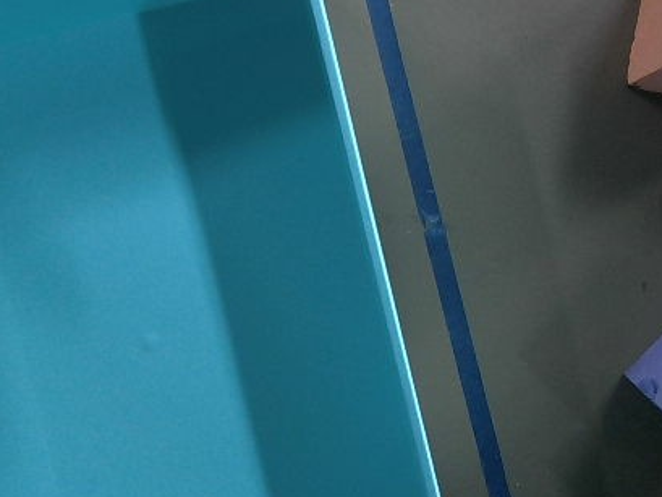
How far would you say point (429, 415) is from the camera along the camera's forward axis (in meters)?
0.358

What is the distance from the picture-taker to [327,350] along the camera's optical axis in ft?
1.181

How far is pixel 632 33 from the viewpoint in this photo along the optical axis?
0.334 m

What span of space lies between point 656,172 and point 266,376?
0.206 metres

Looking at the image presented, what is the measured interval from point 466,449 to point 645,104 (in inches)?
7.16

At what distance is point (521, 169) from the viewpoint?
34.4 centimetres

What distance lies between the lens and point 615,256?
0.343 m

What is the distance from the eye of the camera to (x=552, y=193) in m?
0.344

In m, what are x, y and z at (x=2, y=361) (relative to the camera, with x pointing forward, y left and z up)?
(0.375, 0.157, -0.054)

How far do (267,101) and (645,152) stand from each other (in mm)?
177

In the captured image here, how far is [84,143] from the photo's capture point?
1.186 ft

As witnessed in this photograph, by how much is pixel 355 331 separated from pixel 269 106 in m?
0.113

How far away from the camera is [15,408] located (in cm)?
37.6

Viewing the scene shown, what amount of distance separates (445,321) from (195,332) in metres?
0.119

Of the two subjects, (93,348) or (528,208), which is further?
(93,348)

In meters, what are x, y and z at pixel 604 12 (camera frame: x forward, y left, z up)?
(0.334, -0.125, 0.108)

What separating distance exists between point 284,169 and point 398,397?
0.121 m

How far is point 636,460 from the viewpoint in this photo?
0.351 metres

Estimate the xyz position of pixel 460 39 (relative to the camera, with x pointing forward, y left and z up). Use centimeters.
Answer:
(34.1, -6.0, 9.6)

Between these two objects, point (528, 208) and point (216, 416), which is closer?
point (528, 208)
